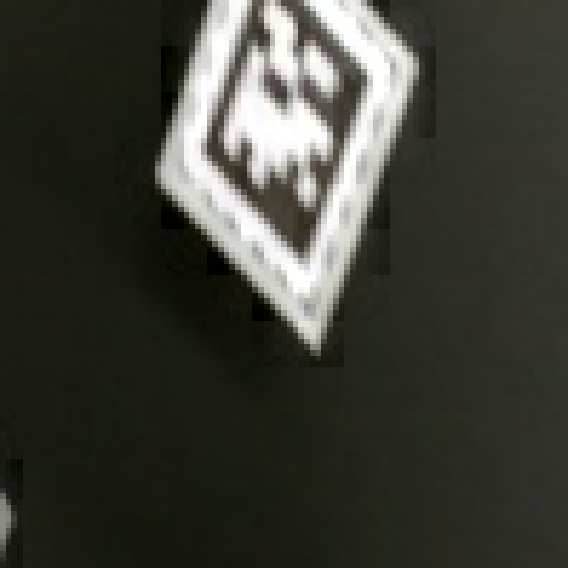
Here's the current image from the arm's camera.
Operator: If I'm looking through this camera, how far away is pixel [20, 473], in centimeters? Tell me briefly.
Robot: The depth of pixel [20, 473] is 18.0 centimeters.
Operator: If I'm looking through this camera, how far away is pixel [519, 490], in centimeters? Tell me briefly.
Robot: The depth of pixel [519, 490] is 18.4 centimeters.
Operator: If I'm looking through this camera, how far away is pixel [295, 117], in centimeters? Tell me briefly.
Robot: The depth of pixel [295, 117] is 14.4 centimeters.
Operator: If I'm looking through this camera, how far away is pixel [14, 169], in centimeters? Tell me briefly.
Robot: The depth of pixel [14, 169] is 17.2 centimeters.
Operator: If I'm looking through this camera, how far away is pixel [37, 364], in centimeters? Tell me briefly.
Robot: The depth of pixel [37, 364] is 17.7 centimeters.
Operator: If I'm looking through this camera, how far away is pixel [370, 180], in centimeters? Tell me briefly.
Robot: The depth of pixel [370, 180] is 14.5 centimeters.
